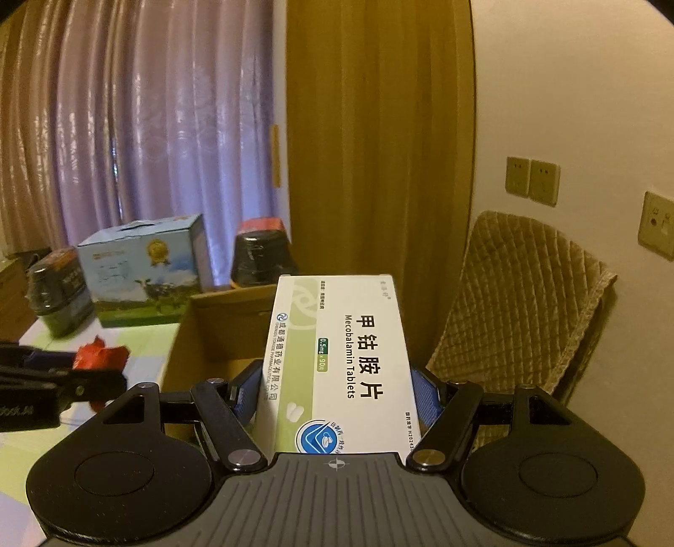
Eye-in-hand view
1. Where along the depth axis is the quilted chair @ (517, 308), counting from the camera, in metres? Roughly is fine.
Roughly 0.59 metres.
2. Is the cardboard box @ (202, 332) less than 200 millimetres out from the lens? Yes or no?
No
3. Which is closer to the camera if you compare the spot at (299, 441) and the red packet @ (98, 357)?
the spot at (299, 441)
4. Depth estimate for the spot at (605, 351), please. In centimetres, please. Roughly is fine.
Close to 42 centimetres.
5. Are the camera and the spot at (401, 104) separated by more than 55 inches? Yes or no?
No
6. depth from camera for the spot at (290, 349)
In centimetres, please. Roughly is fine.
Somewhere near 14 centimetres.
